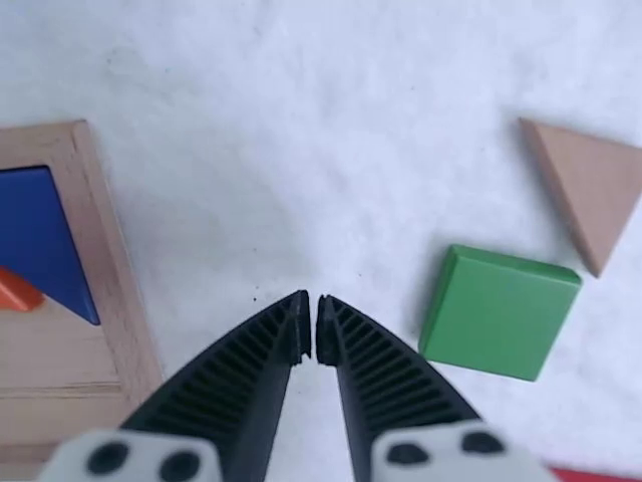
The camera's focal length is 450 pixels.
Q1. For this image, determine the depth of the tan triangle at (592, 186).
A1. 11.5 centimetres

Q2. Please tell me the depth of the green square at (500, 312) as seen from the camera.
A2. 12.7 centimetres

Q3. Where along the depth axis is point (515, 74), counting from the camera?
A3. 11.1 centimetres

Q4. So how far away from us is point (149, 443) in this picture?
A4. 7.5 centimetres

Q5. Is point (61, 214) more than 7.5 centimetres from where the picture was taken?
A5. Yes

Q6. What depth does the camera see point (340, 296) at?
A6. 13.7 centimetres

